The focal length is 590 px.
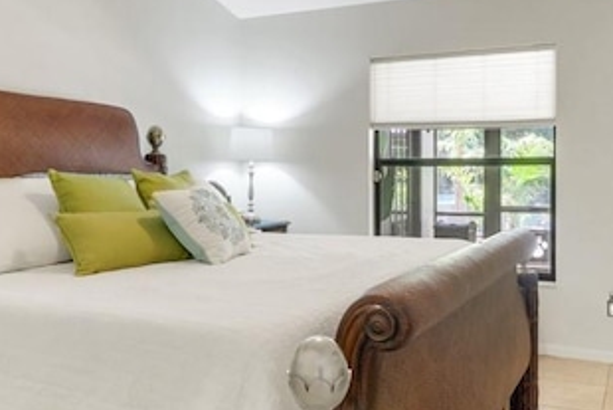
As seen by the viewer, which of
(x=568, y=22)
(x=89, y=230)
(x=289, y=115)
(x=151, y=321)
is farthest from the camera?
(x=289, y=115)

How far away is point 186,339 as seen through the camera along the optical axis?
128 cm

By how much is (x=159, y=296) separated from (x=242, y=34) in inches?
142

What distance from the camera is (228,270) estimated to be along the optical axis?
82.8 inches

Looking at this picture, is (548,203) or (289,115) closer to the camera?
(548,203)

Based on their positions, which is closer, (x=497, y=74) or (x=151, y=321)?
(x=151, y=321)

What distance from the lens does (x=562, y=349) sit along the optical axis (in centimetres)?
375

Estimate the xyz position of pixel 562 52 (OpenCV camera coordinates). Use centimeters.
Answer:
(166, -99, 369)

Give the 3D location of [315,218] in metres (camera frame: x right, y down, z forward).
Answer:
(0.08, 0.11, 4.62)

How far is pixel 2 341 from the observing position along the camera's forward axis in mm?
1539

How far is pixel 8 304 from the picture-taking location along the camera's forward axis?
1.59 metres

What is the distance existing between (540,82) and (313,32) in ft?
5.75

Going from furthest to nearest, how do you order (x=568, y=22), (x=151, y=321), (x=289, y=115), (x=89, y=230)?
1. (x=289, y=115)
2. (x=568, y=22)
3. (x=89, y=230)
4. (x=151, y=321)

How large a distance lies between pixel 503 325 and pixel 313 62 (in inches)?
113

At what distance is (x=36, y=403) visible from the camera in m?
1.46

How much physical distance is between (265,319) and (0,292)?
0.84 meters

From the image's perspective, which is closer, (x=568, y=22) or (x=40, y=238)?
(x=40, y=238)

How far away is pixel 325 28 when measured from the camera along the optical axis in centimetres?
451

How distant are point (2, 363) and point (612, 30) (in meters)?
3.64

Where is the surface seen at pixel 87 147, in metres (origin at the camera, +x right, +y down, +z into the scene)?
(-1.18, -0.31, 3.36)

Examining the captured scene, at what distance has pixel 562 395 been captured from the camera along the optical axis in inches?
122

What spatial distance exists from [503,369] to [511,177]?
2052 millimetres

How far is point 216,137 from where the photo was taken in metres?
4.63
